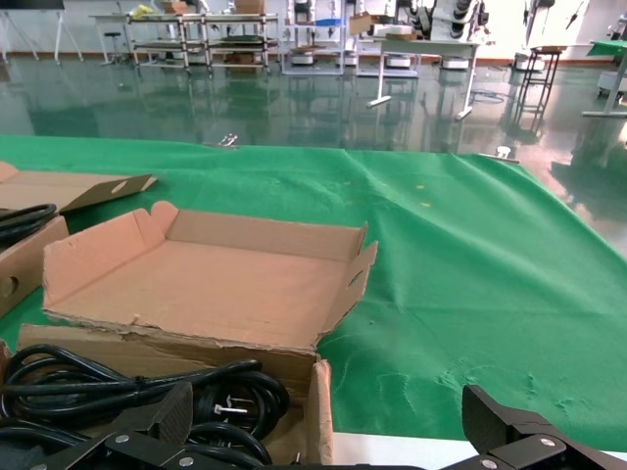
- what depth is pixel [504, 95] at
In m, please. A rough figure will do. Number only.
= 3.7
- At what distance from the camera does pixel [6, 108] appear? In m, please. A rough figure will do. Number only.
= 3.4
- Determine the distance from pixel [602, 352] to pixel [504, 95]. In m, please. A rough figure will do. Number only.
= 4.1
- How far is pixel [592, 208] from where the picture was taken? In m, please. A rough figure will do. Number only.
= 1.9
